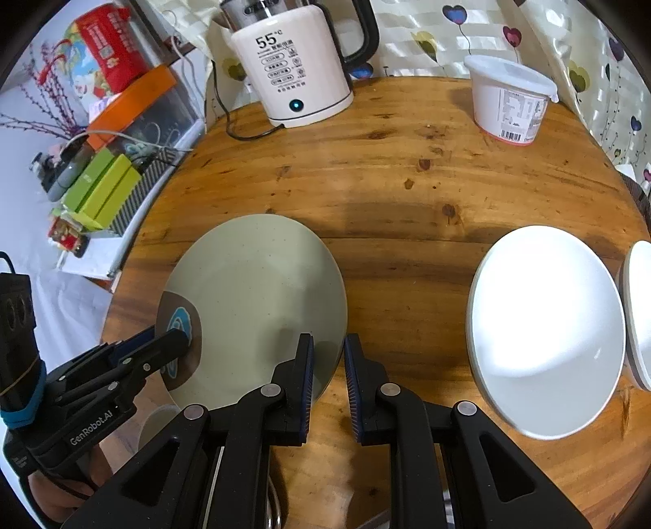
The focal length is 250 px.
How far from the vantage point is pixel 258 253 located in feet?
0.55

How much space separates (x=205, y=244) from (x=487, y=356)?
19.7 cm

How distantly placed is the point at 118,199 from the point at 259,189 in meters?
0.37

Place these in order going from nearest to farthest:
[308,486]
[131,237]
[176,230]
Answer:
1. [308,486]
2. [176,230]
3. [131,237]

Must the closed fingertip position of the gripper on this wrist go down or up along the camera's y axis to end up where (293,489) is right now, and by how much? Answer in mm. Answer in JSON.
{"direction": "down", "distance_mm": 115}

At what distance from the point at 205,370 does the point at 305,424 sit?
0.367ft

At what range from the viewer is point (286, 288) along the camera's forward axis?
6.10 inches

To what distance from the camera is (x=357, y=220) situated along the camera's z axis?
0.21 meters

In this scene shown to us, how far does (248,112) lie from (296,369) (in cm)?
52.4

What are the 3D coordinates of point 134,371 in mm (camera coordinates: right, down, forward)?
(-113, 57, 108)

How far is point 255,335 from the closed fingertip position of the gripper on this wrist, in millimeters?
50

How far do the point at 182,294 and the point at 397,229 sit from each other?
0.18m

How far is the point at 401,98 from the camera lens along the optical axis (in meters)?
0.30

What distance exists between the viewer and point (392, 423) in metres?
0.07

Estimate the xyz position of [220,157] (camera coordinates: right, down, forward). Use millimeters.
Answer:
(-170, -193, 349)

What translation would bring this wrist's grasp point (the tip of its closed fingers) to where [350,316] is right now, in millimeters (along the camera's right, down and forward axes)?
(17, -8, 47)

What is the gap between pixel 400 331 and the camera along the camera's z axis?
0.16 meters

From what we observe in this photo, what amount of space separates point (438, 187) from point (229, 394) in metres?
0.24

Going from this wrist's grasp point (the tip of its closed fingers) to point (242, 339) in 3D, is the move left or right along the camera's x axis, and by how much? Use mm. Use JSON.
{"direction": "left", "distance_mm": 55}

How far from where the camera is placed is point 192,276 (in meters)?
0.18

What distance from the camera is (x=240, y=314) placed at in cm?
15.9

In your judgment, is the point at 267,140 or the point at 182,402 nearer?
the point at 182,402

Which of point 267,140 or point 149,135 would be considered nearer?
point 267,140

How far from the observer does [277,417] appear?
0.07 meters

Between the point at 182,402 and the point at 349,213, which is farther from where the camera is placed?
the point at 349,213

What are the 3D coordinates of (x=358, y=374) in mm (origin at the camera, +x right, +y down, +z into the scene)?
(12, 36, 87)

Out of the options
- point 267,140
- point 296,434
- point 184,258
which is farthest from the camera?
point 267,140
